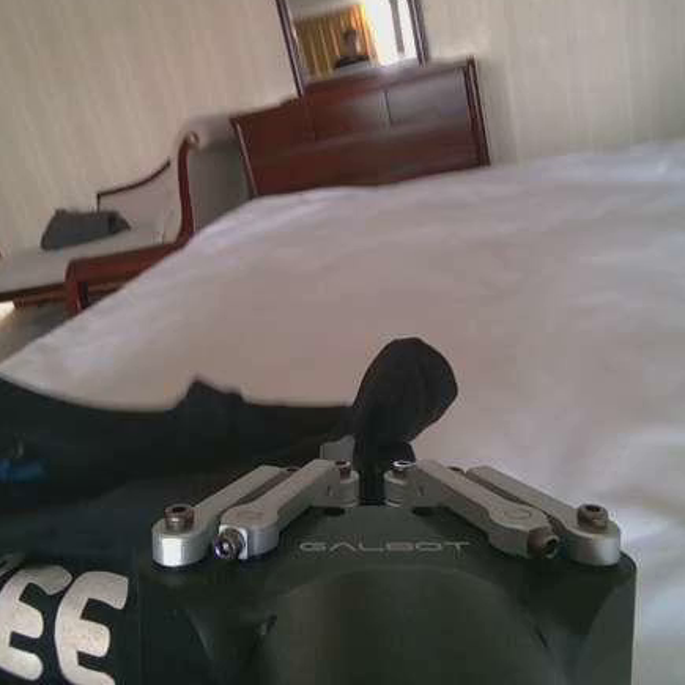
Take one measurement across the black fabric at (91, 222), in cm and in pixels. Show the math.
Actual size ~ 44.4 cm
Edges: (44, 232), (122, 216)
Apparent size = sqrt((122 - 44)**2 + (232 - 216)**2) = 80 px
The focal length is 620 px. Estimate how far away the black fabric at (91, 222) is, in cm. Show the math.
Distance from the camera = focal length * actual size / apparent size = 620 * 44.4 / 80 = 344.1 cm
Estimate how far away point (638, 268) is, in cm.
53.9
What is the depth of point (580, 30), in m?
2.871
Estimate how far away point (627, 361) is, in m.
0.412
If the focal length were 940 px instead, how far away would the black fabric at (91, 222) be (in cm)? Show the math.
Distance from the camera = focal length * actual size / apparent size = 940 * 44.4 / 80 = 521.7 cm
